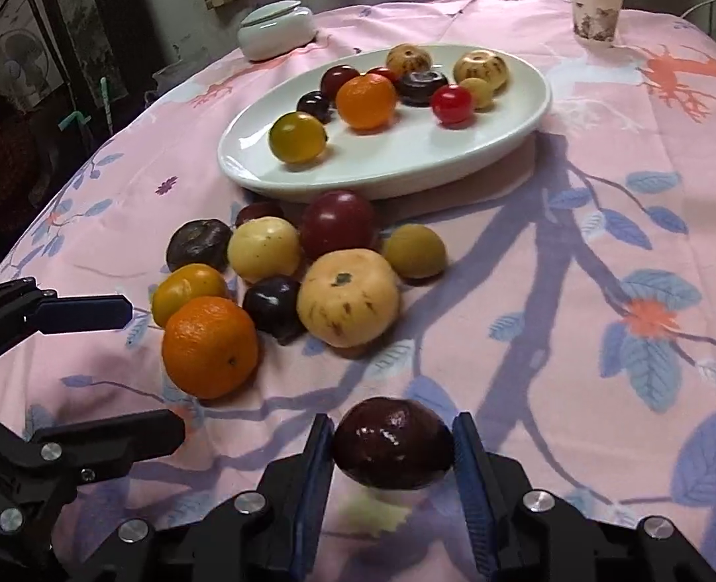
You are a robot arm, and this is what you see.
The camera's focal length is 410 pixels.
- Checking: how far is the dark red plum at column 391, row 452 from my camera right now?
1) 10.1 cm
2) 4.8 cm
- 1)
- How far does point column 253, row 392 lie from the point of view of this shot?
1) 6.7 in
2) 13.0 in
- 1)
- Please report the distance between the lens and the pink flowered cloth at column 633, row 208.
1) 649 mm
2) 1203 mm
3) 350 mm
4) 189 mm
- 4)
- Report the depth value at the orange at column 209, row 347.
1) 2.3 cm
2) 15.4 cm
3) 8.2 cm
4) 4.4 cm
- 2)
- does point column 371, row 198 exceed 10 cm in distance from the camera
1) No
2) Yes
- 2)
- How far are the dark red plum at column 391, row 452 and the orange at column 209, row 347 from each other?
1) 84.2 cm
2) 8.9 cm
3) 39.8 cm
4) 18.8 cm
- 2)
